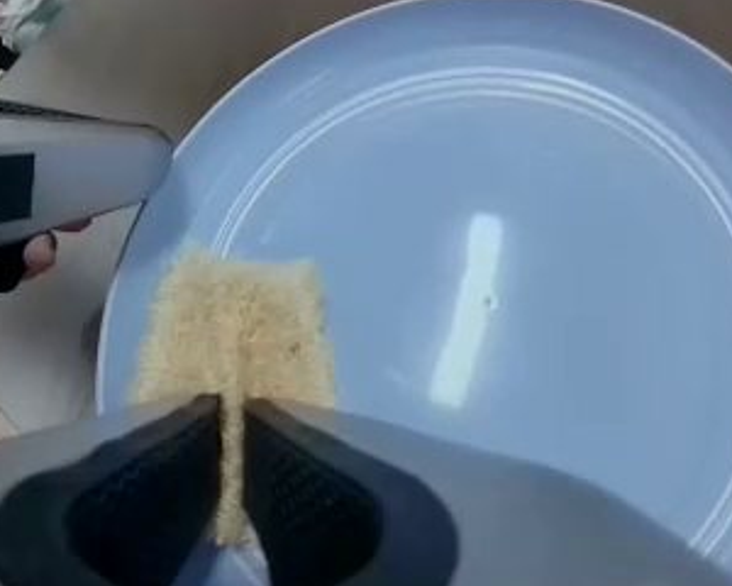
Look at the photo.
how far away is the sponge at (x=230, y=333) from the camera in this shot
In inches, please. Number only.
4.6
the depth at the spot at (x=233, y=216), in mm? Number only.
141
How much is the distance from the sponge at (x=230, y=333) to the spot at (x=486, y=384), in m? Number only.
0.083
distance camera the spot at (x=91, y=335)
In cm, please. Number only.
14.5
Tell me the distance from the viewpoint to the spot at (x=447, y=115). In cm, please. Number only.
15.2
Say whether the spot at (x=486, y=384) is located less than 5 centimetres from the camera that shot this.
no
